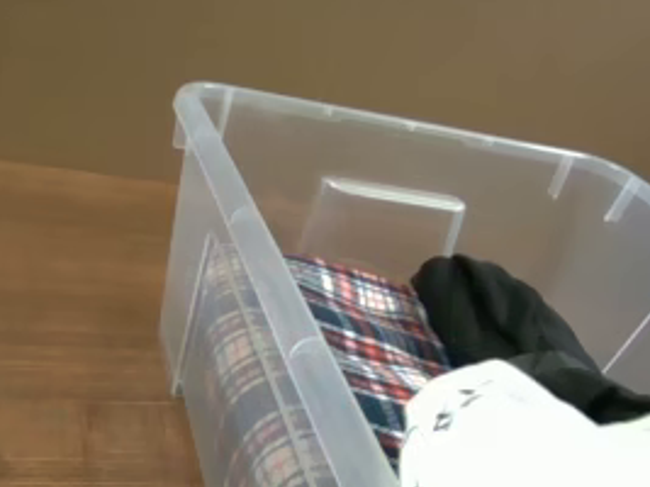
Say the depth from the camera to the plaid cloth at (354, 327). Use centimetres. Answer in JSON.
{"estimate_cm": 39.2}
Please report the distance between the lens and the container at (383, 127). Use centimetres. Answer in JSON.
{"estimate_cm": 44.6}
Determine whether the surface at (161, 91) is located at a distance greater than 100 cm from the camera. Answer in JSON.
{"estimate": false}
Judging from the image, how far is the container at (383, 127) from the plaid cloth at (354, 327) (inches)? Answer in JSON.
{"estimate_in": 4.6}
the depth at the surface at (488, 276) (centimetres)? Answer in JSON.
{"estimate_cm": 42.6}
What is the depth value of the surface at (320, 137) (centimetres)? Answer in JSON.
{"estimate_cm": 43.7}
